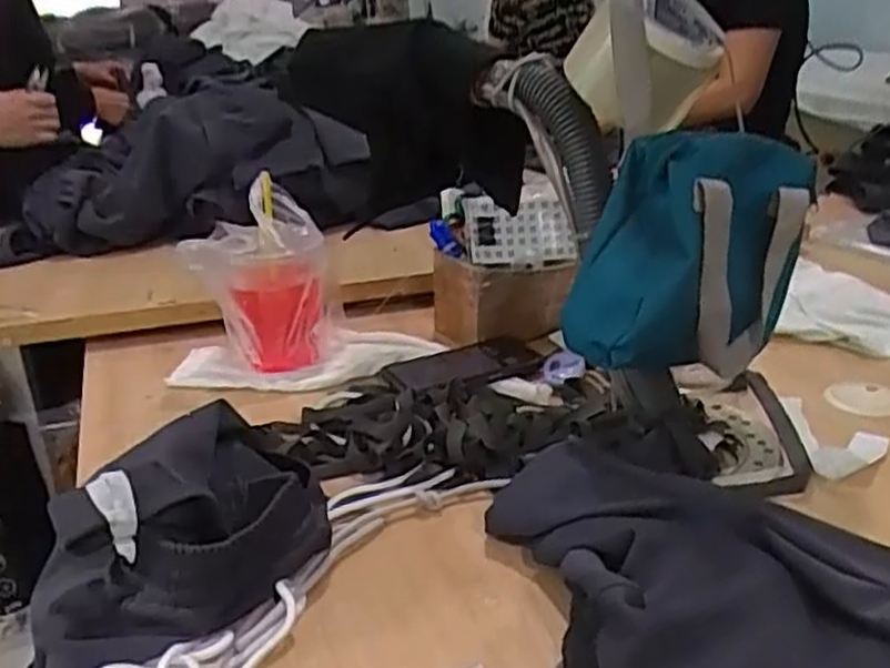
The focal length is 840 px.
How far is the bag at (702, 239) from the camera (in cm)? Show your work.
Edge pixels: (727, 131), (656, 367)
Real size: about 18.3 cm
Size in pixels = sqrt((727 - 656)^2 + (367 - 131)^2) = 246 px
Depth = focal length * real size / size in pixels = 840 * 18.3 / 246 = 62.5 cm
